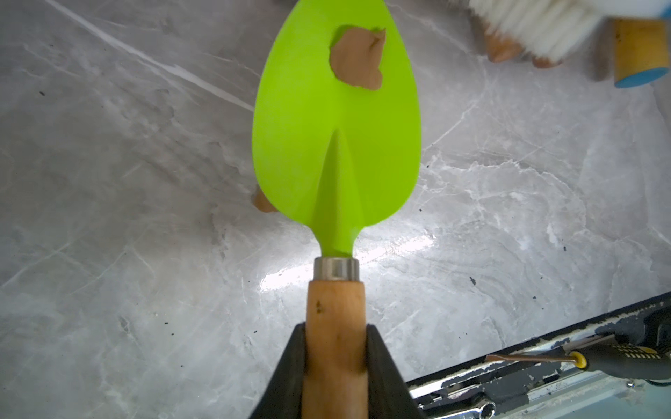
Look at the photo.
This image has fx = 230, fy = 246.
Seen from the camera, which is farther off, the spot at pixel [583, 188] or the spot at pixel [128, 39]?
The spot at pixel [583, 188], by depth.
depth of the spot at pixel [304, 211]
3.8 in from the camera.
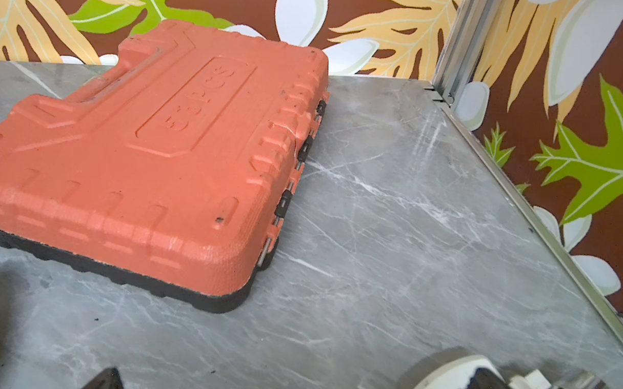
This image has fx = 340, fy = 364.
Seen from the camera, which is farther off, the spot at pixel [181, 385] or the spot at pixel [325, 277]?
The spot at pixel [325, 277], by depth.
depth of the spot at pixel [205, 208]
7.1 in from the camera.
